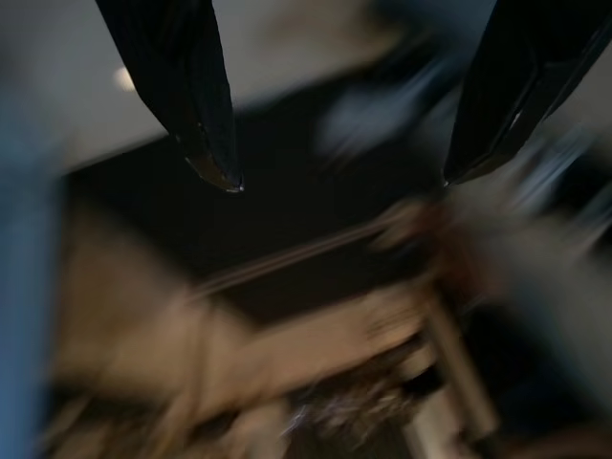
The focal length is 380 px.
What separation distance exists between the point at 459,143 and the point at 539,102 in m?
0.027

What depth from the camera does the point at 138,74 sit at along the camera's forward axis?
0.220ft

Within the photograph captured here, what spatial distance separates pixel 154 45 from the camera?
0.062 m

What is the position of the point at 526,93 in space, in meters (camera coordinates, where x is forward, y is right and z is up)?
(0.070, 0.041, 0.027)

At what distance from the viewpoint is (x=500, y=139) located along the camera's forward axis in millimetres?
80

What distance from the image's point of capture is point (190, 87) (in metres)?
0.068

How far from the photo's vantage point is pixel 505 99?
2.95 inches

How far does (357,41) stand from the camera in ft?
2.906

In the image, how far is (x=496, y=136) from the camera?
8.0 centimetres

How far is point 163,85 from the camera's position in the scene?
0.068 m

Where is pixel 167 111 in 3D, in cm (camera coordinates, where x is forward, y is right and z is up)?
(7.3, -2.7, 2.4)

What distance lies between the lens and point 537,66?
6.7cm

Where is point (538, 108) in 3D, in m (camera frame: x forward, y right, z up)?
(0.072, 0.045, 0.025)
